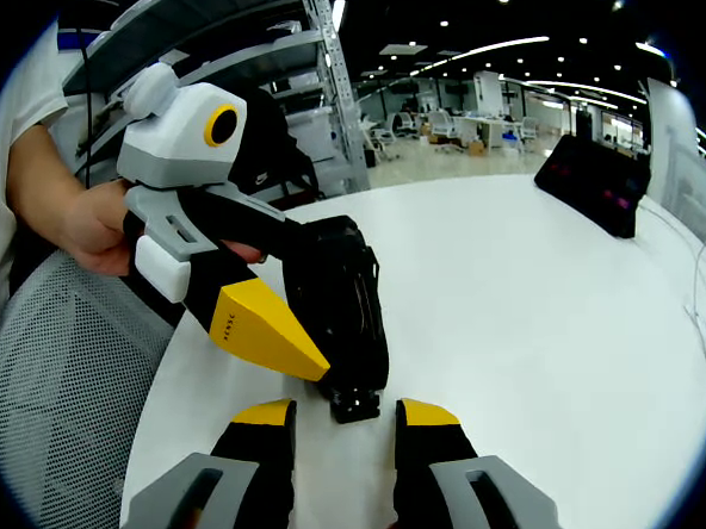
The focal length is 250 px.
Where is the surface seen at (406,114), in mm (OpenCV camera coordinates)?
(1173, -3286, 4745)

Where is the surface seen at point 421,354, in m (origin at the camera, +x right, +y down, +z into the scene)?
(0.046, 0.060, 0.156)

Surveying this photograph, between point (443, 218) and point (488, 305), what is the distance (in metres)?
0.167

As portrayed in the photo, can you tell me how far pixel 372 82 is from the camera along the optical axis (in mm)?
4623

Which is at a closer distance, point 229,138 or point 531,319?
point 229,138

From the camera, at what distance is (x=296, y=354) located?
0.285 ft

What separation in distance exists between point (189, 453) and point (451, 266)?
268mm

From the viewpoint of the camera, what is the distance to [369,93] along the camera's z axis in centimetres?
476.0

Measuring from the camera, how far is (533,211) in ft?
0.949

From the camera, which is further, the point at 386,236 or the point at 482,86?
the point at 482,86

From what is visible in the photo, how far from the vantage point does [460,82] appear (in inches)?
170.82

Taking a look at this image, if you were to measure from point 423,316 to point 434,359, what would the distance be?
0.041 metres

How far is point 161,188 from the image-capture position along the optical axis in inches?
3.98

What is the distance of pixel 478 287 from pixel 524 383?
0.315ft

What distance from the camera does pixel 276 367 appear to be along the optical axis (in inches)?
3.47

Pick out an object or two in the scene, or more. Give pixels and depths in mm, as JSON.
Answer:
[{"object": "case", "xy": [342, 287], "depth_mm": 129}]

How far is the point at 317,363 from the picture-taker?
0.089 m

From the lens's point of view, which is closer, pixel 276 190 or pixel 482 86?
pixel 276 190
